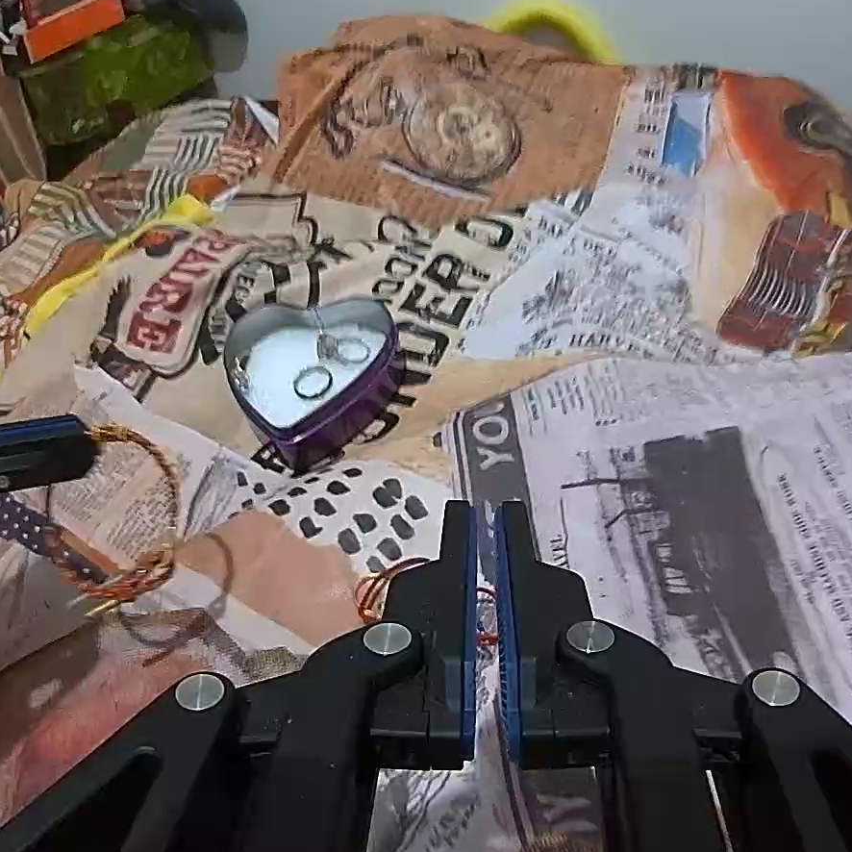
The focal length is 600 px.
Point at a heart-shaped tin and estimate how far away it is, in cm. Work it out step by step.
Location: (301, 378)
Opposite edges: (233, 393), (398, 376)
Span in pixels = √((398 - 233)² + (393 - 376)²) = 166 px
Real span ≈ 9.1 cm
Depth = focal length × real span / span in pixels = 600 × 9.1 / 166 = 32.9 cm
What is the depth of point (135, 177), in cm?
91.6
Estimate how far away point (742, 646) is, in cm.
19.9
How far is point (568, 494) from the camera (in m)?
0.245
